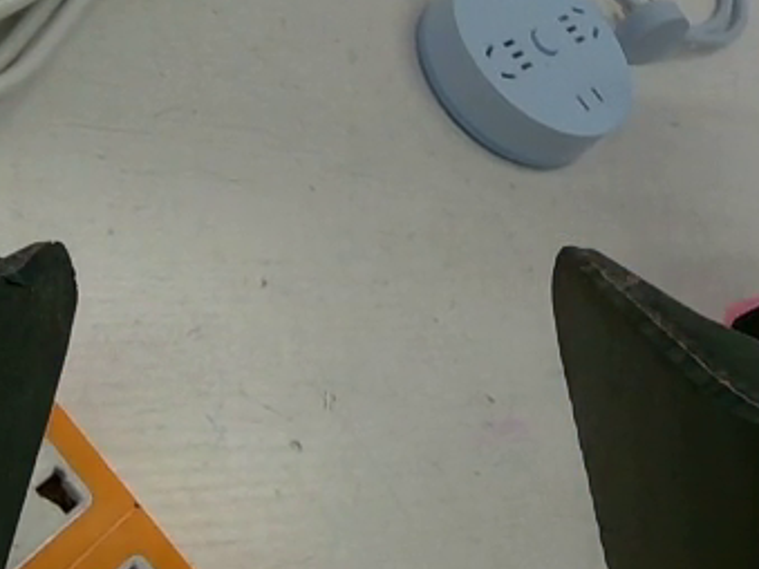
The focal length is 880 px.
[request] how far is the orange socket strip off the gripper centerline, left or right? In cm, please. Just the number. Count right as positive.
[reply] -5.0
